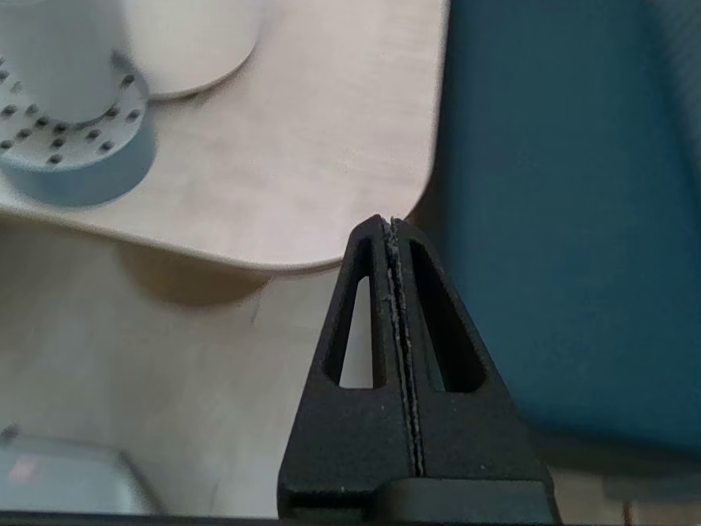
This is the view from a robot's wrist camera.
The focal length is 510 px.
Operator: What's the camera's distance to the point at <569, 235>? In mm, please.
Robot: Approximately 838 mm.
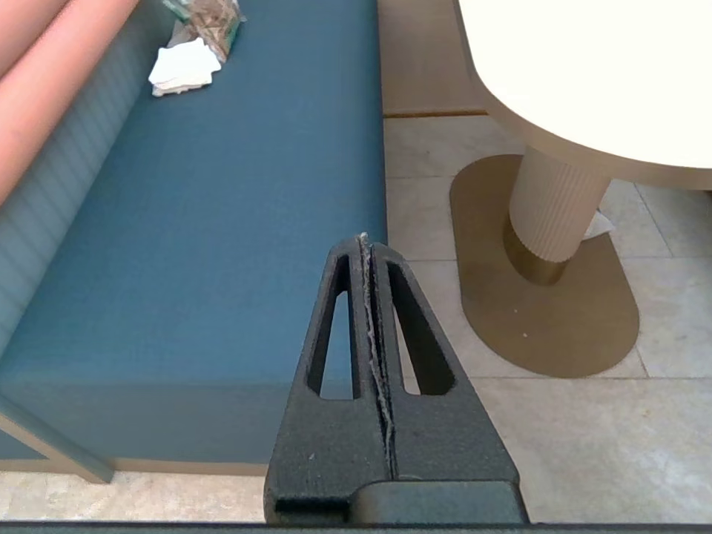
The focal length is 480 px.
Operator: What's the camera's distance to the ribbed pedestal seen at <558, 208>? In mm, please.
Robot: Approximately 990 mm.
